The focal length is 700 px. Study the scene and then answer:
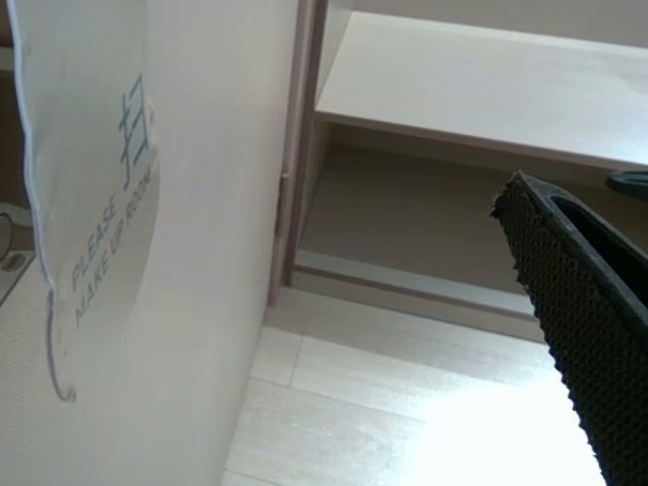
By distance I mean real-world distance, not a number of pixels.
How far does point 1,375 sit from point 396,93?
1.127 meters

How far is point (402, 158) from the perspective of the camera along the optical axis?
1761 millimetres

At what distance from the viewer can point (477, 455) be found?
1214 mm

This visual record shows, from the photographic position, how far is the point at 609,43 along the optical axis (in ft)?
4.967

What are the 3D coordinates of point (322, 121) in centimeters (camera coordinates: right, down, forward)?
(-1.0, -23.3, 136.2)

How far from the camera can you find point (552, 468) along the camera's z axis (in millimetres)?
1214

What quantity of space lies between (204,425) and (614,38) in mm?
1156

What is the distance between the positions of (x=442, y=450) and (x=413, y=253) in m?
0.437

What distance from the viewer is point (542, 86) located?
138.5 centimetres

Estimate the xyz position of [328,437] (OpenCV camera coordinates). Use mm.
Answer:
(0, 323, 1197)

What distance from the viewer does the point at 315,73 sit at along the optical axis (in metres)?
1.163

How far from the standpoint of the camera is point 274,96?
0.963 metres

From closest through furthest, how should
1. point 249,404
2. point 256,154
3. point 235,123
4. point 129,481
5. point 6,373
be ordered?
point 6,373, point 129,481, point 235,123, point 256,154, point 249,404

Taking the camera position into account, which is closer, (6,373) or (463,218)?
(6,373)

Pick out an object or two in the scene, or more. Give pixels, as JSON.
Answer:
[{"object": "sign", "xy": [84, 93]}]

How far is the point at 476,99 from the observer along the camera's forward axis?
1.330 metres

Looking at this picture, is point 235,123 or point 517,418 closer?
point 235,123

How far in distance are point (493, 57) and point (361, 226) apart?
428mm
